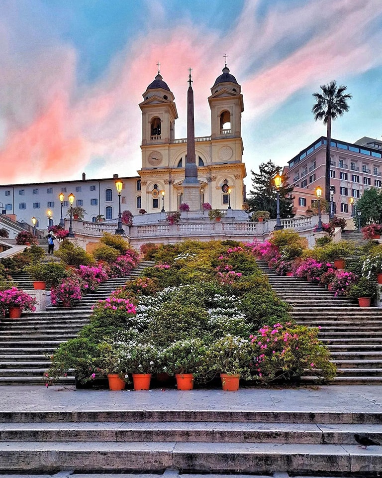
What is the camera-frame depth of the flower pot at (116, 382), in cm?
802.3
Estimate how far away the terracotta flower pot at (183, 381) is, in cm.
797.3
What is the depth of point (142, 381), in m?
8.04
